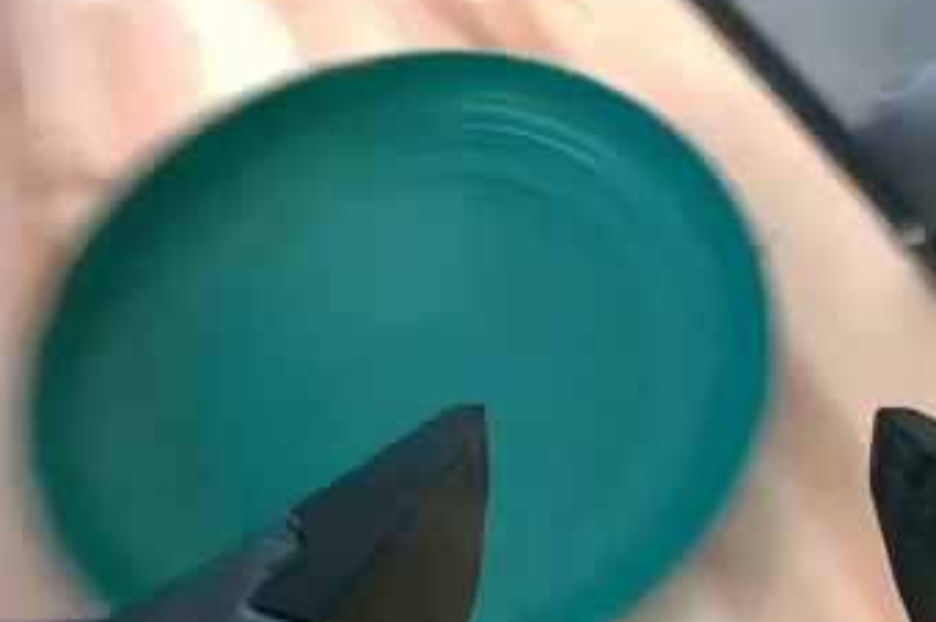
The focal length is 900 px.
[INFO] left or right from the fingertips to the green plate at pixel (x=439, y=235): left
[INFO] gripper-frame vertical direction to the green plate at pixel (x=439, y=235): down
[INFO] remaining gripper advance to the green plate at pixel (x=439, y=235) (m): 0.23
